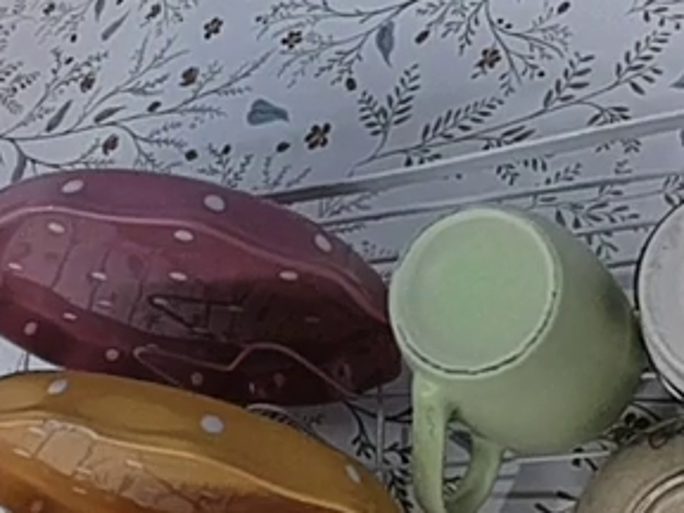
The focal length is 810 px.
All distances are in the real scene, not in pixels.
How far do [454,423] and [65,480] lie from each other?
0.564 ft

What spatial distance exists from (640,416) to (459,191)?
0.147m

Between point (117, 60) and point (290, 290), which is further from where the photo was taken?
point (117, 60)

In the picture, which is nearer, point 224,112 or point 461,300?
point 461,300

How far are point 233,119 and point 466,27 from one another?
156 mm

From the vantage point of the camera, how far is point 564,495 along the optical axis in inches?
13.07

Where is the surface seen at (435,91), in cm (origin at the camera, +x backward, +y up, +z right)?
(-43.8, 9.1, 5.1)

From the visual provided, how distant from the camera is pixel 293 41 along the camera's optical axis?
502mm

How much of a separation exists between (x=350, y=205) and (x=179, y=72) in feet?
0.610

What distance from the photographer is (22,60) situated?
648 mm

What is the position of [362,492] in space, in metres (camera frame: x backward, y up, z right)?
(-0.246, -0.074, 0.006)

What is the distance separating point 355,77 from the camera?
467 millimetres

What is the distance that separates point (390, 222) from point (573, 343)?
0.635 feet

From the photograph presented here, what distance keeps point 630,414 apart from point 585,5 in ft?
0.728

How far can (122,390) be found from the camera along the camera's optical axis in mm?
237

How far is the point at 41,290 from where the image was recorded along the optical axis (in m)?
0.343

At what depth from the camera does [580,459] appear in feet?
1.098

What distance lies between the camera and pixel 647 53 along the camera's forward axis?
385 mm

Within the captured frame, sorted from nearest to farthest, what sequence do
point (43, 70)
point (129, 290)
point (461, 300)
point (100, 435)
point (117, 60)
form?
1. point (100, 435)
2. point (461, 300)
3. point (129, 290)
4. point (117, 60)
5. point (43, 70)

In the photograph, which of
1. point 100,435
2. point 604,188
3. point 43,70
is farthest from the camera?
point 43,70

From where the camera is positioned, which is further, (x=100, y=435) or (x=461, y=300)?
(x=461, y=300)

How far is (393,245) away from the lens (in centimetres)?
41.6

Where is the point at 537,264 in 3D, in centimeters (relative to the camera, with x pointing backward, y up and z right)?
(-23.8, -0.3, 5.9)
